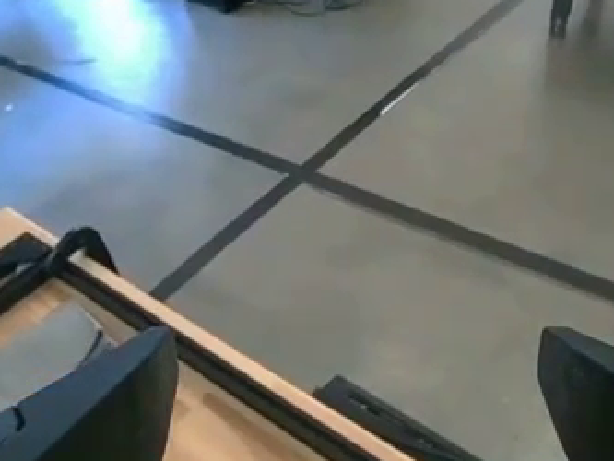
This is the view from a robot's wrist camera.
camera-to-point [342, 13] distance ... 10.9 feet.
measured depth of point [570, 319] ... 5.4 feet.
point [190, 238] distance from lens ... 6.9 feet.
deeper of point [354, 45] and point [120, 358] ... Point [354, 45].
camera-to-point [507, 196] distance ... 6.8 feet.
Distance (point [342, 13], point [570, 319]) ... 7.5 feet.
